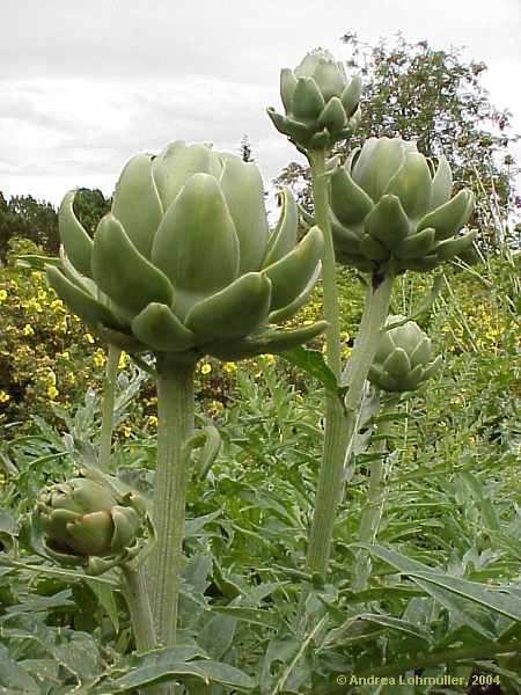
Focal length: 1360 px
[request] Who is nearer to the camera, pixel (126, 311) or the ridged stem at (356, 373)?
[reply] The nearer one is pixel (126, 311).
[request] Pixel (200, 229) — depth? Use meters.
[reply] Pixel (200, 229) sits about 0.653 meters away.
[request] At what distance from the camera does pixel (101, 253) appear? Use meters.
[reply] Close to 0.656 meters.
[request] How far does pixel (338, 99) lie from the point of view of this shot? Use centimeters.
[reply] Looks like 88.4 centimeters.
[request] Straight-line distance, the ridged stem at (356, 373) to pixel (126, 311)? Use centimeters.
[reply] Around 21.4 centimeters, point to point.
